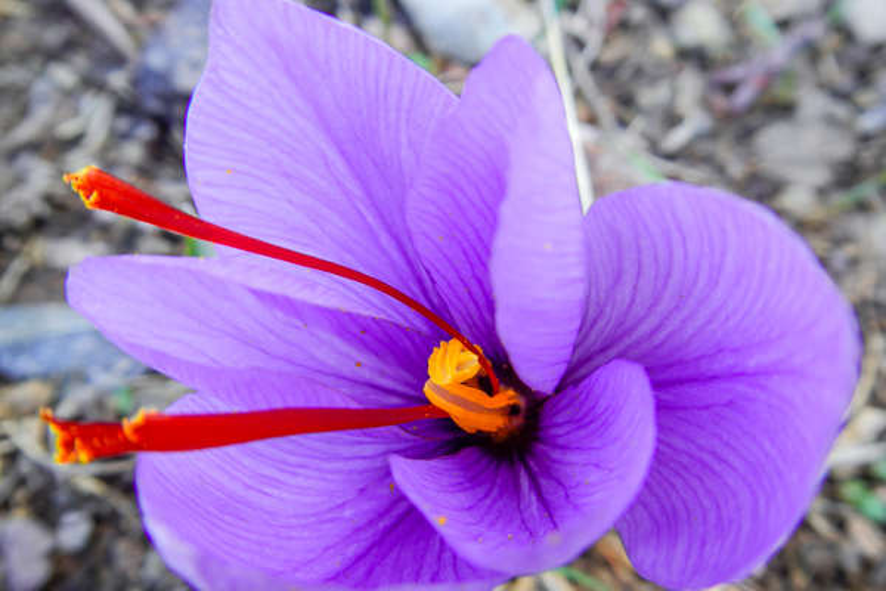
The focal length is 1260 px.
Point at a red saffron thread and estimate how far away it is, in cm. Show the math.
Position in the image: (214, 234)
Edge pixels: (67, 175), (498, 381)
Size in the image = sqrt((498 - 67)^2 + (381 - 175)^2) = 478 px
Real size ≈ 2.7 cm
Distance = focal length * real size / size in the image = 1260 * 2.7 / 478 = 7.1 cm
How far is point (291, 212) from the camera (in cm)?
8.4
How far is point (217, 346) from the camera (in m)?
0.080
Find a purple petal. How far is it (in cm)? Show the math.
Position in the image: (244, 333)
Edge pixels: (67, 288), (424, 377)
Size in the image = sqrt((424 - 67)^2 + (377 - 288)^2) = 368 px
Real size ≈ 2.3 cm
Distance = focal length * real size / size in the image = 1260 * 2.3 / 368 = 7.9 cm
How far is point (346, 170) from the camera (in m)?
0.084
